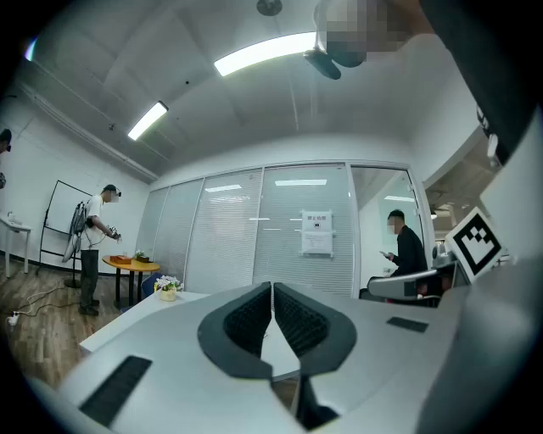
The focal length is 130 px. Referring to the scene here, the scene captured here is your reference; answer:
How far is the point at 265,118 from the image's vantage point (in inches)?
89.72

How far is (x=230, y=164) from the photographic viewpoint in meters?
2.133

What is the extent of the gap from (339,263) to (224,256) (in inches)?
56.37

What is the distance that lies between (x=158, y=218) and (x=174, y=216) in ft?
2.510

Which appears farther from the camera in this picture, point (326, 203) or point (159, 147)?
point (159, 147)

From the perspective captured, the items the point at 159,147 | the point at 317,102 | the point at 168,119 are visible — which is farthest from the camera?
the point at 159,147

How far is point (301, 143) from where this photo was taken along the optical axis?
1.805 m

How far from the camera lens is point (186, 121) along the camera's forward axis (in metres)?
2.339

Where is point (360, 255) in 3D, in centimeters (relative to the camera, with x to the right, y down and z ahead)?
(94.6, 40.1, 117.8)

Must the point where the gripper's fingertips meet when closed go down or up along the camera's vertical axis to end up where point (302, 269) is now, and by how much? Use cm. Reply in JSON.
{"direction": "down", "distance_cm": 50.6}

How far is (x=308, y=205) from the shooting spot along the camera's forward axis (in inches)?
58.93

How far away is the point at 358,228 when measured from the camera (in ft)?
4.098

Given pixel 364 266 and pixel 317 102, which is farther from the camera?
pixel 317 102

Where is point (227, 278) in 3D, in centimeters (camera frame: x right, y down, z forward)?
(-57.0, 79.9, 155.5)

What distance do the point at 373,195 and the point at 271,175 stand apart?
4.482ft

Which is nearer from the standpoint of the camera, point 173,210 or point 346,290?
point 346,290

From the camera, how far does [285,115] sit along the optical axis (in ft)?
6.942

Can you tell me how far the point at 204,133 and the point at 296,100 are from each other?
235.9cm

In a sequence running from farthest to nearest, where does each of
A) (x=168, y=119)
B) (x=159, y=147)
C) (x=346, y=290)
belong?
(x=159, y=147) → (x=168, y=119) → (x=346, y=290)

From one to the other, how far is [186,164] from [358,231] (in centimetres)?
364.0

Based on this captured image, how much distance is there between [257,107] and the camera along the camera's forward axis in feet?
6.775

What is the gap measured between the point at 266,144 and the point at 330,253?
1932 mm

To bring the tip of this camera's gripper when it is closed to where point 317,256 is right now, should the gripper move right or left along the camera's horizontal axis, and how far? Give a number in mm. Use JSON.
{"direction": "right", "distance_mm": 497}

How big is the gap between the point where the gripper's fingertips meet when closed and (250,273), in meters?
1.526

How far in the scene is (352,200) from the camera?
4.423 feet

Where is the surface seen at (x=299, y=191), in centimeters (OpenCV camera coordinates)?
(35.4, -34.1, 158.3)

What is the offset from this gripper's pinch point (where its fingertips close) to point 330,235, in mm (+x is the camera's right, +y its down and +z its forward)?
(643, 136, 1217)
